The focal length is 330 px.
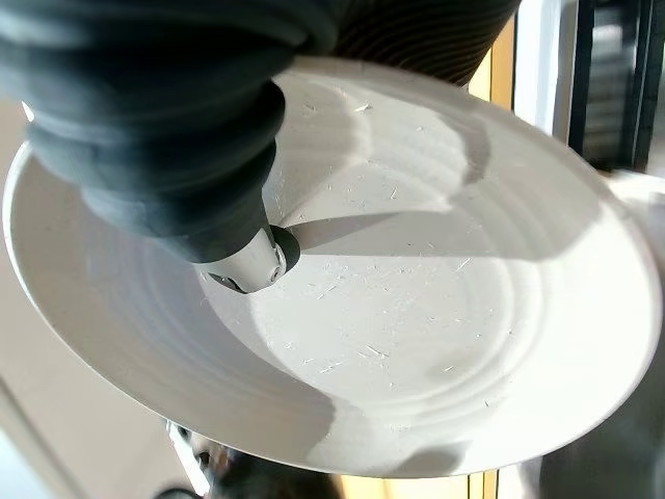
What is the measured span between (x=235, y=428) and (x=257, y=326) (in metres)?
0.058

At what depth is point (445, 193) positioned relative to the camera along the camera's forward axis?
10.6cm

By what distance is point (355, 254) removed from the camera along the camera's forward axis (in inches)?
5.03

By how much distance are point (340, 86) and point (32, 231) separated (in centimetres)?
11.3

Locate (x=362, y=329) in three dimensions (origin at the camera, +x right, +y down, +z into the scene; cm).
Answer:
(2.1, 3.0, 15.2)

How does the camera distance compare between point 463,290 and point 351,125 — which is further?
point 463,290

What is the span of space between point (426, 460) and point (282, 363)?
0.277 ft

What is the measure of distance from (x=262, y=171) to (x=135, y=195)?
26 millimetres

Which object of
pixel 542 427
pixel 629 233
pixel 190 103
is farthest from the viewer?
pixel 542 427

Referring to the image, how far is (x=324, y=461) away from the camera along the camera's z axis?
0.561 ft

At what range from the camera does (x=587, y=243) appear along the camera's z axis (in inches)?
3.62

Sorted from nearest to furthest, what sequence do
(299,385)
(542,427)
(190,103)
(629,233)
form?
(190,103) < (629,233) < (542,427) < (299,385)

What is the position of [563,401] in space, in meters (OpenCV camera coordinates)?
(0.095, 0.052, 0.126)

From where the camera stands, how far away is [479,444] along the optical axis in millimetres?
147

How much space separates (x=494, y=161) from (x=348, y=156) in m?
0.040

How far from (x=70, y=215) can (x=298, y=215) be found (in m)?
0.082

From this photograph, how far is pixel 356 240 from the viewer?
12.3cm

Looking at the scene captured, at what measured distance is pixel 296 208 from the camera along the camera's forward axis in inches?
4.59

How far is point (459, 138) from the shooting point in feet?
0.264

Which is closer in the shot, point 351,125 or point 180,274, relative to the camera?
point 351,125

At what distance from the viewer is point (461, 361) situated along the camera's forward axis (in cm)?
14.4

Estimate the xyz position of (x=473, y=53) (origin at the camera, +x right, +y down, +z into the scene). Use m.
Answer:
(0.041, -0.055, 0.086)

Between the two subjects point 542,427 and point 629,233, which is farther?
point 542,427
